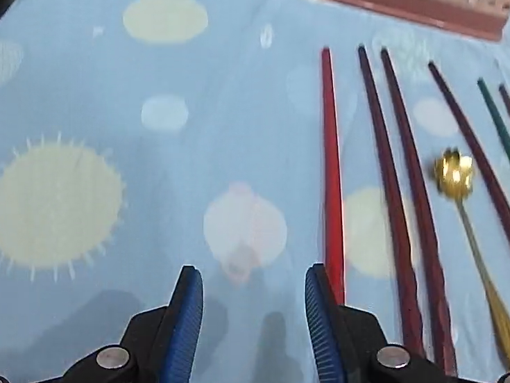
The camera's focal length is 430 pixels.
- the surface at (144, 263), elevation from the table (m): 0.000
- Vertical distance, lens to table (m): 0.157
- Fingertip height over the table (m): 0.032
